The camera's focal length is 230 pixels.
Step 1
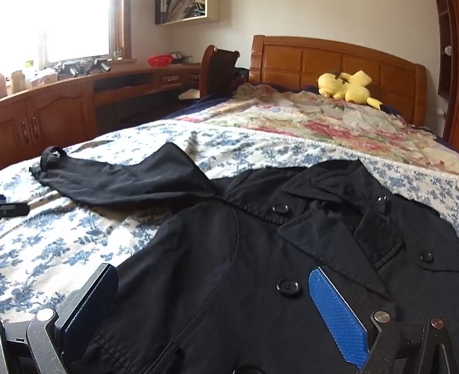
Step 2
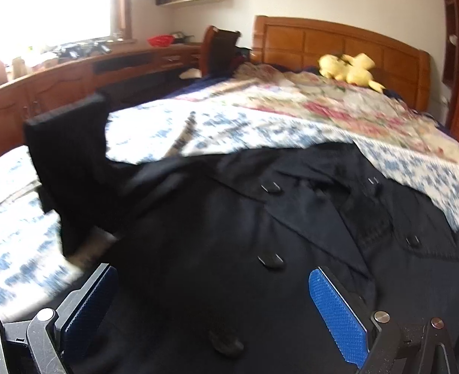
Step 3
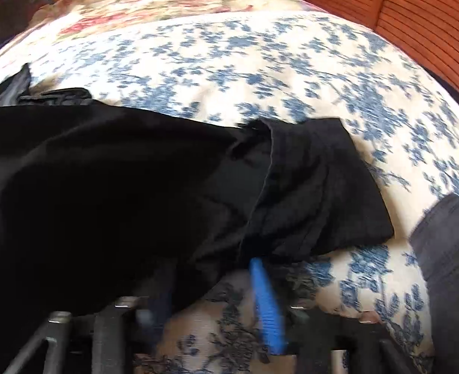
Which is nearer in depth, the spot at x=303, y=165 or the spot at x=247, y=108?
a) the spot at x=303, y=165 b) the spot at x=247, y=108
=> a
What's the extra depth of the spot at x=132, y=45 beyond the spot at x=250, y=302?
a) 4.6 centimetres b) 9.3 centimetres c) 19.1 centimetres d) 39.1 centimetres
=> c
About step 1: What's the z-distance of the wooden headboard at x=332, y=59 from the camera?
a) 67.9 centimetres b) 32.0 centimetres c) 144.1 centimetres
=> c
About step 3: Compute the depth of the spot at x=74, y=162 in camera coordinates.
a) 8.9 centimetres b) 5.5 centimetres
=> a
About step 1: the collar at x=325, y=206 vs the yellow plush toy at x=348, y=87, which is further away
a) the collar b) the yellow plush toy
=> b
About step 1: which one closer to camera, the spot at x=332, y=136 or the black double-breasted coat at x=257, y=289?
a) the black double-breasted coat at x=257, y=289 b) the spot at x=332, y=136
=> a
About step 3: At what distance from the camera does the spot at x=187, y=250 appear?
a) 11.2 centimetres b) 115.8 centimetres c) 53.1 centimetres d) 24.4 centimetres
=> a
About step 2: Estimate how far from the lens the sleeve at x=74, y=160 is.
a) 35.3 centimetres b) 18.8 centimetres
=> b
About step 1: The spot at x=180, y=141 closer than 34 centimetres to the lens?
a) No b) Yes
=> a
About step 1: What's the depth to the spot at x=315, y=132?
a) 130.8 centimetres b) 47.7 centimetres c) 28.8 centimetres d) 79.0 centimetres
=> d
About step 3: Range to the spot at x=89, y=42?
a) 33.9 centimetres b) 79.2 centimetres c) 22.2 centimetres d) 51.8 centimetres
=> a
